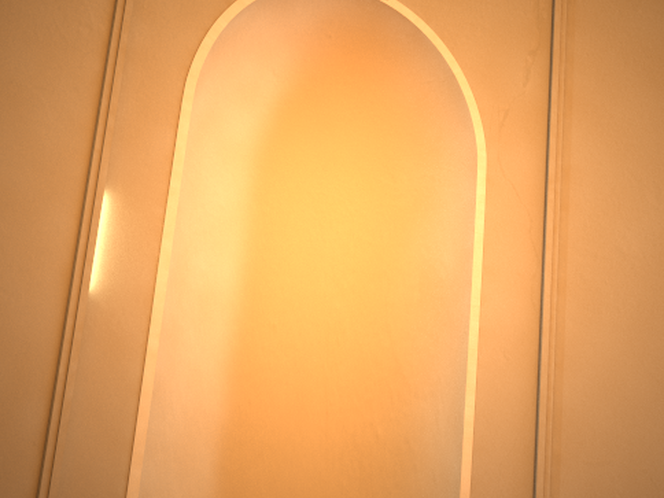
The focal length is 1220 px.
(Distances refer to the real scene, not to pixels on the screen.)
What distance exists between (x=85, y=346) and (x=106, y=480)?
1.10ft

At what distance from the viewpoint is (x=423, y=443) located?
3603 mm

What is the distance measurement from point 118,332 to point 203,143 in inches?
32.3

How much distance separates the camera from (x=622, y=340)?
361cm

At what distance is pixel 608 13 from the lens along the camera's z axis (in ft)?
12.8

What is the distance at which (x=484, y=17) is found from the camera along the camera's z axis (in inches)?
150

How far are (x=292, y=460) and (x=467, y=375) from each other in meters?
0.63

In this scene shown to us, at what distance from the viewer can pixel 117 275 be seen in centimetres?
315

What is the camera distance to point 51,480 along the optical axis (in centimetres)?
293

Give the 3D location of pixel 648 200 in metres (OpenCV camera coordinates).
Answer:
(0.97, -0.15, 3.73)

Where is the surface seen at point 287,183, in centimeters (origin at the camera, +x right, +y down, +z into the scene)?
(-14, -21, 394)

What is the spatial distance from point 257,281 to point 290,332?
0.62ft

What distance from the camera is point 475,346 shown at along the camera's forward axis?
352 centimetres

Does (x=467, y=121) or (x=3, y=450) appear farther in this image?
(x=467, y=121)

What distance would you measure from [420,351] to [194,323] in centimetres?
69

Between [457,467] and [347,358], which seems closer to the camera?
[457,467]

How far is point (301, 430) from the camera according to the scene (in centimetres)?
375

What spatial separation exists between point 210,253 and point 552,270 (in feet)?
3.39

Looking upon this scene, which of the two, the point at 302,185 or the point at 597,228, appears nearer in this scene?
the point at 597,228

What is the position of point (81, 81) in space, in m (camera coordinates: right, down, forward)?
(-0.66, -0.44, 3.19)

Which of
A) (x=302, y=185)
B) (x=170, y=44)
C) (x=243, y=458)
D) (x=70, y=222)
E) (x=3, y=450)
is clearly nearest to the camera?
(x=3, y=450)

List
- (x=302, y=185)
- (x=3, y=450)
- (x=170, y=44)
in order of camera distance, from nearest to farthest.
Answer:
(x=3, y=450) → (x=170, y=44) → (x=302, y=185)

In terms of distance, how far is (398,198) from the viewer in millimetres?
3907
